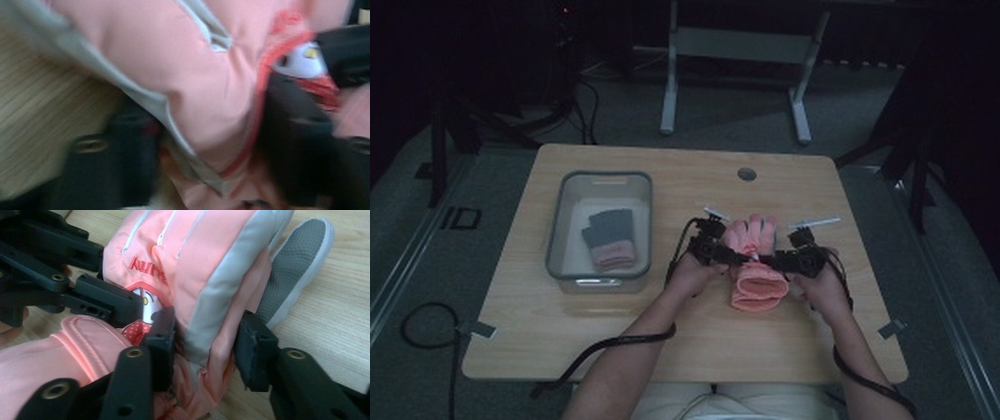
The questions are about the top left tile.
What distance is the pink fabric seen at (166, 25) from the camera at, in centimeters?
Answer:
Approx. 7.8 cm.
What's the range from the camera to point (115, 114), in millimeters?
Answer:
Approx. 83 mm.
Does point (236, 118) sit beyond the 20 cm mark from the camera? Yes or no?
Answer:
No.
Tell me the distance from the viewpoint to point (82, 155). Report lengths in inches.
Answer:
Approx. 2.7 in.
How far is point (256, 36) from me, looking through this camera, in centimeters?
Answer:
Approx. 8.8 cm.
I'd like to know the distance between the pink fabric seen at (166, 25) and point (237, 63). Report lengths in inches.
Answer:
Approx. 0.9 in.
